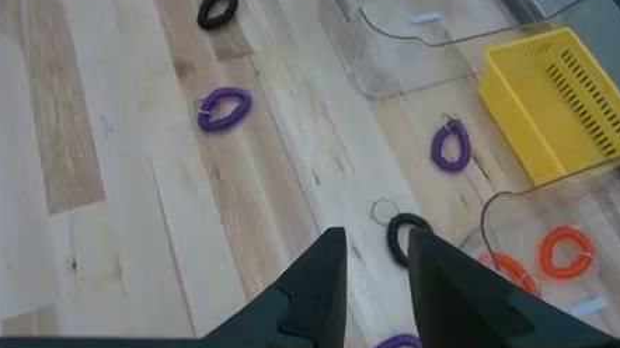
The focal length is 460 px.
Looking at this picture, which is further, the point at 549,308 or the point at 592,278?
the point at 592,278

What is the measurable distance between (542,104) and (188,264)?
39.5 centimetres

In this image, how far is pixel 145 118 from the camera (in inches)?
17.19

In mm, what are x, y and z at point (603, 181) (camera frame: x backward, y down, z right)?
(-449, 8, 301)

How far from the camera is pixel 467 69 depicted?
1.624 feet

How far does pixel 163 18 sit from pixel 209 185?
0.202 metres

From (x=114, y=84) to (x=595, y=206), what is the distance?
48.7 centimetres

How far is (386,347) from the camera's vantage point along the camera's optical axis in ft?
1.198

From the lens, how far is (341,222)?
0.409 m

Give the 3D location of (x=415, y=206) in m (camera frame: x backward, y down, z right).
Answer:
(-0.421, 0.031, 0.099)

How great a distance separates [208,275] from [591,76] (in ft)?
1.377

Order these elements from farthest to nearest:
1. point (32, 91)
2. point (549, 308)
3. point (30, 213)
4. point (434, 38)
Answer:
point (434, 38) > point (32, 91) > point (30, 213) > point (549, 308)

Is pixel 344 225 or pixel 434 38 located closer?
pixel 344 225

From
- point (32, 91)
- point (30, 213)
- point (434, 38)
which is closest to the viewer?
point (30, 213)

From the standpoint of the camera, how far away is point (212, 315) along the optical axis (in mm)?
368

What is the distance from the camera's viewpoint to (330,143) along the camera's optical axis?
1.450 ft

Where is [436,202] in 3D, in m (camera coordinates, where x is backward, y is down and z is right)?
(-0.425, 0.027, 0.120)

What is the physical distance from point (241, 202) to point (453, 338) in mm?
344

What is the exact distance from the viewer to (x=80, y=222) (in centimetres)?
39.1

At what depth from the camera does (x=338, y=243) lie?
0.097 meters

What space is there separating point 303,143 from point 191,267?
0.495 ft

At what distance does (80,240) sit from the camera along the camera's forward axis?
0.385 metres

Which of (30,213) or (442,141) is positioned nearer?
(30,213)
